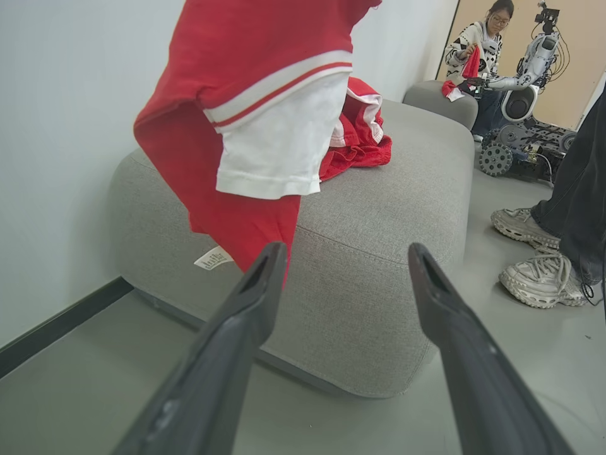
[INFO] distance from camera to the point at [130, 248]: 0.512 meters
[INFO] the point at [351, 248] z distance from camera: 0.364 meters
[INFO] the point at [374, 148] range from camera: 0.485 meters
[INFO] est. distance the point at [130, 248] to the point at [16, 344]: 0.229 meters
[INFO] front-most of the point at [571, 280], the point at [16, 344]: the point at [16, 344]
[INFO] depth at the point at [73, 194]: 0.511 meters
